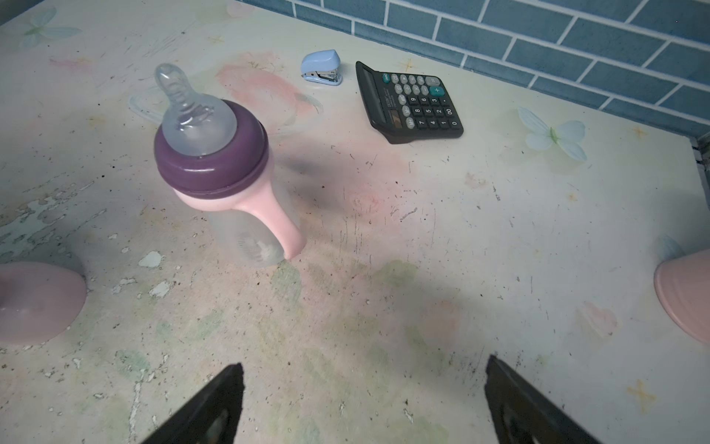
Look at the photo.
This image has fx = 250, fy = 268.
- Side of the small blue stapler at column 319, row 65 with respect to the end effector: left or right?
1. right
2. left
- 2.
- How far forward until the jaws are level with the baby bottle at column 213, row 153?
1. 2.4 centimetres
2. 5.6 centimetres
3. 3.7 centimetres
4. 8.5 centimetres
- 4.
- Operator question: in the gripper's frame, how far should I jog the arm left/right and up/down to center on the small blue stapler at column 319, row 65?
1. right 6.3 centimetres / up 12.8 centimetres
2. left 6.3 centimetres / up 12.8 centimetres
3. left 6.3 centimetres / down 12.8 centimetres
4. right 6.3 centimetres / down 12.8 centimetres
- 2.
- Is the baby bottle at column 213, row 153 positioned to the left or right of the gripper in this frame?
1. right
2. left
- 2.
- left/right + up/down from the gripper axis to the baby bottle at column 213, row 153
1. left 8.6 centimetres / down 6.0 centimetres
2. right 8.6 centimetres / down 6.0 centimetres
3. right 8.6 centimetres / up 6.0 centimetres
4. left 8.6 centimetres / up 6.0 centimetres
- 4.
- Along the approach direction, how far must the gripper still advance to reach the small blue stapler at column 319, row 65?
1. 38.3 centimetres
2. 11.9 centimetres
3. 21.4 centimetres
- 1.
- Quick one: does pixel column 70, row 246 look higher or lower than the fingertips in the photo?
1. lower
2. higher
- 2.
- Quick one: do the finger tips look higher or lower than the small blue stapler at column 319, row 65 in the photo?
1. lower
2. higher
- 1.
